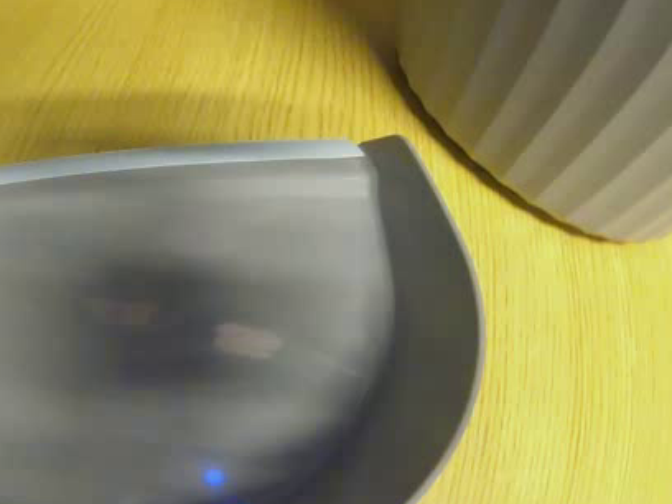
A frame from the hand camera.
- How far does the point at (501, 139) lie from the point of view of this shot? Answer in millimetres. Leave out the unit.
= 249
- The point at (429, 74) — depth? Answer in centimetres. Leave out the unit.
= 27.1
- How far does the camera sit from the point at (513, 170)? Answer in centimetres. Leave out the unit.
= 26.0
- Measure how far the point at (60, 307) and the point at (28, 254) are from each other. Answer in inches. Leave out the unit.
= 0.9
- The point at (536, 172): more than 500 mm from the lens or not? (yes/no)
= No
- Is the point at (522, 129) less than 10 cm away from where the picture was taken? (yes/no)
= No
